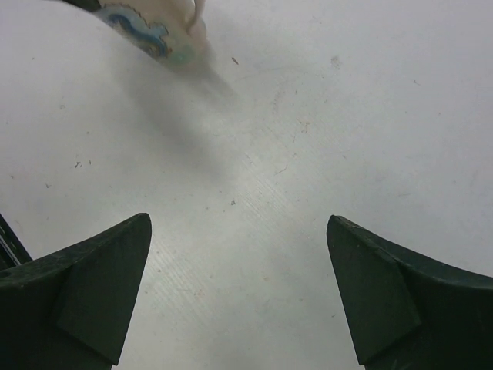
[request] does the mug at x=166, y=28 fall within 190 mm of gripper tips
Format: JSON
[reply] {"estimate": false}
